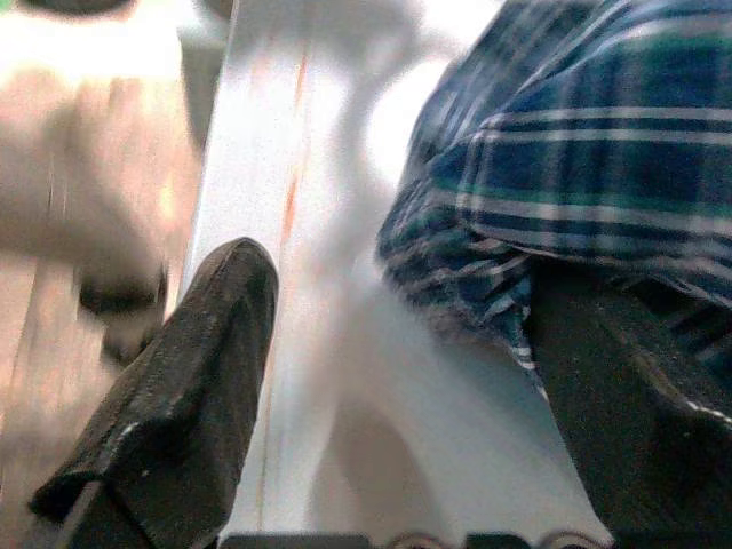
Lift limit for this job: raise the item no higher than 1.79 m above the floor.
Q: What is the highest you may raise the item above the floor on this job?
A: I may raise it no higher than 1.79 m above the floor.
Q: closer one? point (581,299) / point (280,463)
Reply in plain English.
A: It's point (581,299).
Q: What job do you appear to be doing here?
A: handling plaid cloth
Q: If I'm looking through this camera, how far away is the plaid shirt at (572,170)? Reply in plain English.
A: Depth: 7 cm.
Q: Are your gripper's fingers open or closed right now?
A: My gripper is open, with its two fingers spread well apart.
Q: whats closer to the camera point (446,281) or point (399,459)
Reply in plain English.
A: Point (446,281) is in front.
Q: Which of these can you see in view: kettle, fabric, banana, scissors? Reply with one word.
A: Fabric
